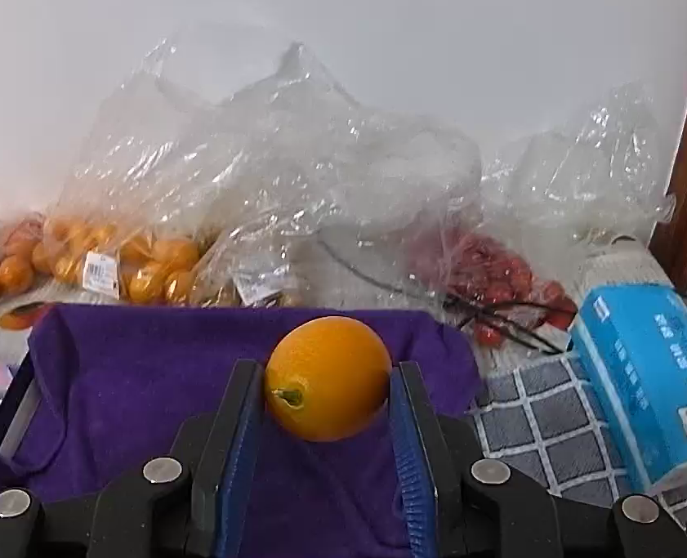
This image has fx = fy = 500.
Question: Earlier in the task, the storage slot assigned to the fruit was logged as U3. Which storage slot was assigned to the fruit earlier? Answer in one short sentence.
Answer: The fruit was assigned to slot U3.

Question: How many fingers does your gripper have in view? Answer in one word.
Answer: Two

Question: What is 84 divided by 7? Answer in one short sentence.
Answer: 84 divided by 7 is 12.

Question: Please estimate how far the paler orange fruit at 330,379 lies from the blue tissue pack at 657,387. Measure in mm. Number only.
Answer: 272

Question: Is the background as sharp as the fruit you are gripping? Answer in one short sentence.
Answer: No, the background looks softer and a little blurry.

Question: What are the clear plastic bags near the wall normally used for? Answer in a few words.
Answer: Carrying and storing produce

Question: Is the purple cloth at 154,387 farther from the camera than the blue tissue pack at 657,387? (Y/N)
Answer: Y

